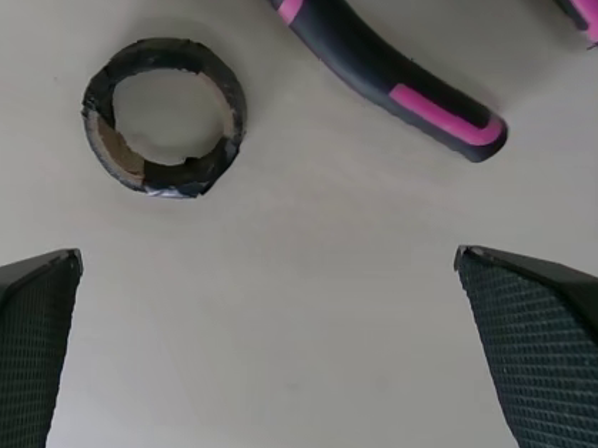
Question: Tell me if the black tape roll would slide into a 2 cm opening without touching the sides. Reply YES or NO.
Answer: NO.

